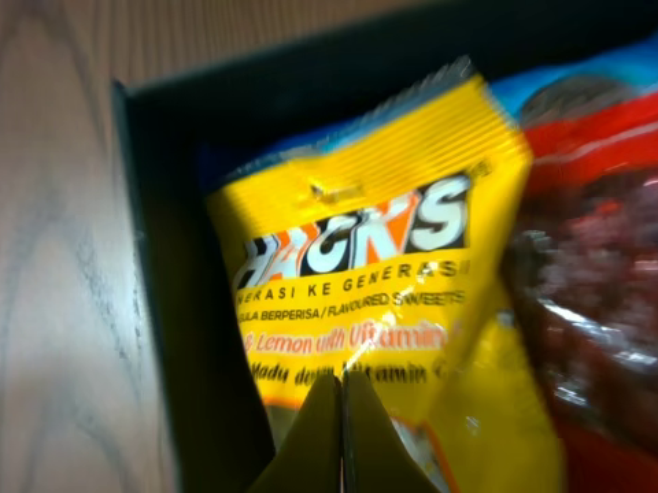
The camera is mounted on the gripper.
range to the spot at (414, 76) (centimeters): 15
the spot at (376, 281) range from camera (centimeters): 12
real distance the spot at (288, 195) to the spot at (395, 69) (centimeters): 5
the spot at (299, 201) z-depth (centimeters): 14
